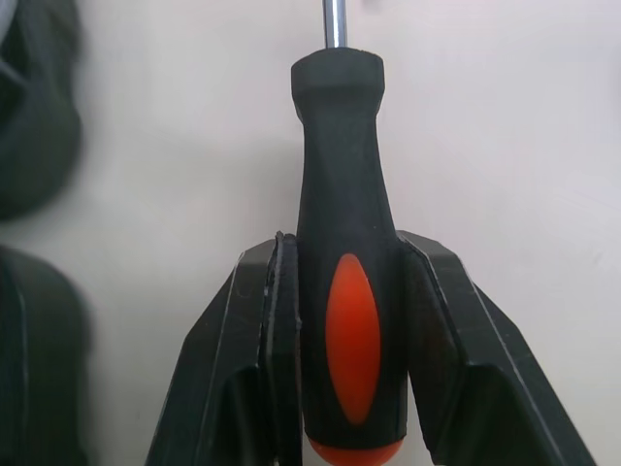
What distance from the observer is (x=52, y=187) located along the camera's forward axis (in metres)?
0.125

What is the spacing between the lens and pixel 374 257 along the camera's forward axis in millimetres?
78

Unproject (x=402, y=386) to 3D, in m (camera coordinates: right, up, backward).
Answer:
(0.019, -0.031, -0.078)

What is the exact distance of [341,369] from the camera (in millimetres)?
74

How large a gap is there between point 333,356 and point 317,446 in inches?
0.81

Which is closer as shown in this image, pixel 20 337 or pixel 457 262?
pixel 457 262

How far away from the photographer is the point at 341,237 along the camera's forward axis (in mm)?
79

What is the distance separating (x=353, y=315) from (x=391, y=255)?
15 millimetres

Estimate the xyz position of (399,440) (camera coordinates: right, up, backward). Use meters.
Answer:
(0.018, -0.043, -0.079)

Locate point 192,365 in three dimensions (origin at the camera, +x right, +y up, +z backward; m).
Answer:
(-0.018, -0.020, -0.057)

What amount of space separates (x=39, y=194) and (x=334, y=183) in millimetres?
100

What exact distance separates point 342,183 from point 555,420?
55mm

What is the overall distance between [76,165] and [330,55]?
0.099 m

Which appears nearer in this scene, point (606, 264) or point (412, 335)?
point (412, 335)

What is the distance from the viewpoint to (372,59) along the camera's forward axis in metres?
0.087

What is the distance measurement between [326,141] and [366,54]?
0.074 feet

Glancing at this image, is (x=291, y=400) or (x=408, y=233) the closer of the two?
(x=291, y=400)

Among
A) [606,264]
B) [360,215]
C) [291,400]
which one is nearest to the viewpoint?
[291,400]

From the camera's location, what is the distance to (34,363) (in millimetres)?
96

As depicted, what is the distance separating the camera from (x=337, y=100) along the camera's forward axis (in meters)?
0.085

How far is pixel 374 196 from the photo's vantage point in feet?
0.270

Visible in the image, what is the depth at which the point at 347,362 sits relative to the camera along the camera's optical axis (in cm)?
7.4

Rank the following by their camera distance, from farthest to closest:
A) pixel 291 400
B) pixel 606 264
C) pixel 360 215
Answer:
1. pixel 606 264
2. pixel 360 215
3. pixel 291 400
